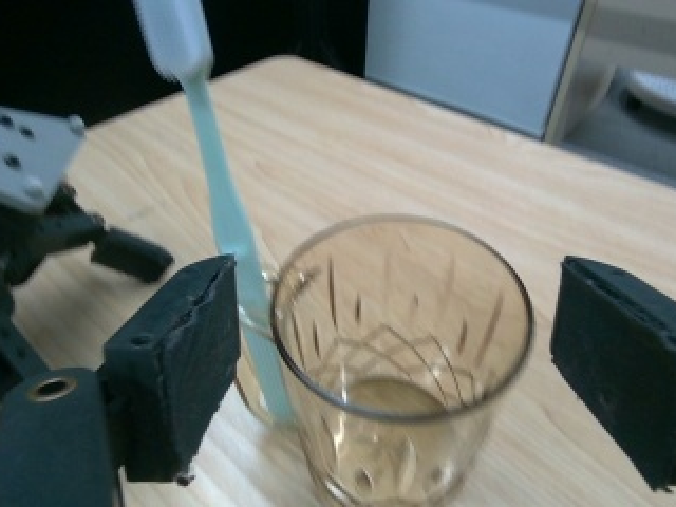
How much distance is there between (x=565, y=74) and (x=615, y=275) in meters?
1.488

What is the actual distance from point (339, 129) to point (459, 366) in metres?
0.283

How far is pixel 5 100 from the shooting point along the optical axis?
1153 millimetres

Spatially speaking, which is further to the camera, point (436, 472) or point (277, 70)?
point (277, 70)

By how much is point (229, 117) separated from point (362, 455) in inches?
15.04

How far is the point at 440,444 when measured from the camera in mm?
121

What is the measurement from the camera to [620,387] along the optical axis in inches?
3.04

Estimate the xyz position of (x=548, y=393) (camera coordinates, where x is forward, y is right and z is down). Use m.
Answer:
(0.221, 0.103, 0.069)

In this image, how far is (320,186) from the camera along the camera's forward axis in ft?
1.159

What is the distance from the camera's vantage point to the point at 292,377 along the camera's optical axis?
0.118 meters

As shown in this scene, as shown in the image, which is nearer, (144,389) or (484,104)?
(144,389)

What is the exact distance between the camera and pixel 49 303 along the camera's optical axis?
0.268m

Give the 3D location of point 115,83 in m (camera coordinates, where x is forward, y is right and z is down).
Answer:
(1.308, -0.625, -0.478)

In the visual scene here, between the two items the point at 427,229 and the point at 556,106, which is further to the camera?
the point at 556,106

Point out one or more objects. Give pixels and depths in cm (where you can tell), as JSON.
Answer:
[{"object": "amber-tinted glass cup", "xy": [400, 358]}, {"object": "pale green toothbrush", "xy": [227, 212], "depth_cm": 14.5}]

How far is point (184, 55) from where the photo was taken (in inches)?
4.76

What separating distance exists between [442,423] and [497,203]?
25.6 cm

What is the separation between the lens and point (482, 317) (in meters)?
0.162
